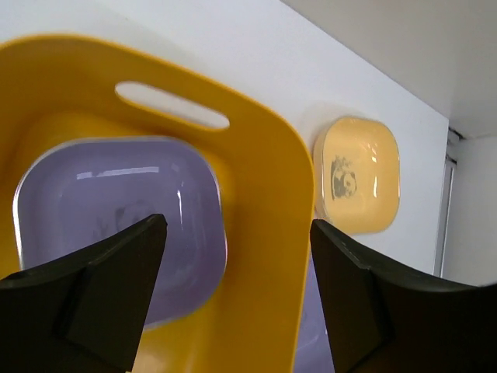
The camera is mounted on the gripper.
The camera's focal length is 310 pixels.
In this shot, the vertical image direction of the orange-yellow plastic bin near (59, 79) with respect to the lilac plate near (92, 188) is up.
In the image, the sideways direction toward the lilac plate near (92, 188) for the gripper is left.
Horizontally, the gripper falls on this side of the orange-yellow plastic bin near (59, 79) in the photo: right
